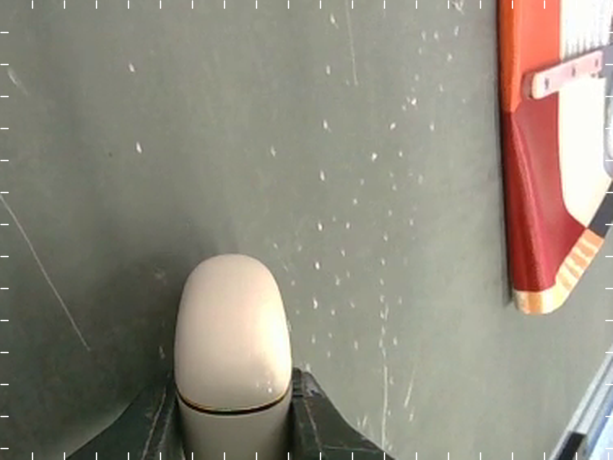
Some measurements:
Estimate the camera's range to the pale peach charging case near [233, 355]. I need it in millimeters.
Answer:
116 millimeters
